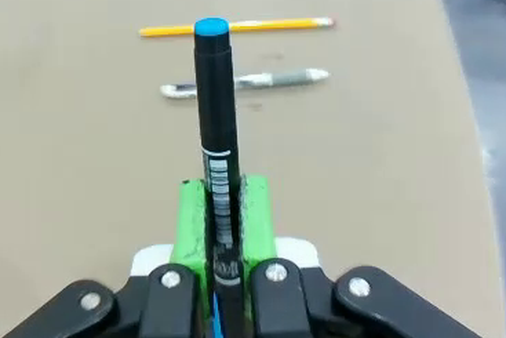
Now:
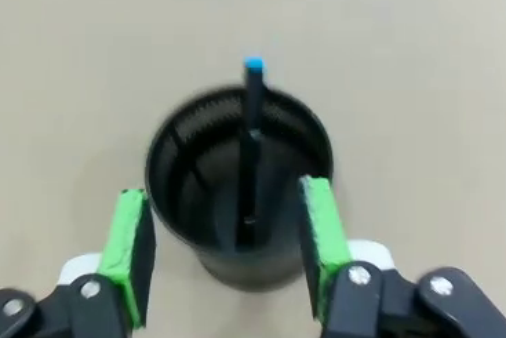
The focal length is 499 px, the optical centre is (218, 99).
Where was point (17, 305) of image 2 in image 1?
on the gripper
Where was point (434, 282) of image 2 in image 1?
on the gripper
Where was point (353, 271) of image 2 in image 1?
on the gripper
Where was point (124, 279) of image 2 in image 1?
on the gripper
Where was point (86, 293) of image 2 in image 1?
on the gripper
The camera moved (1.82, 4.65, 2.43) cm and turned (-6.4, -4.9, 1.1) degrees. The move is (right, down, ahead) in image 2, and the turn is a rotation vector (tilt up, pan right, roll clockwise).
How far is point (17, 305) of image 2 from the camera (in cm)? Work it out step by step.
In image 1: it moves with the camera, so can't triangulate
Depth by eye ≈ 9.7 cm
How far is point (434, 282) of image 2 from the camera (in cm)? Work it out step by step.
In image 1: it moves with the camera, so can't triangulate
Depth by eye ≈ 9.8 cm
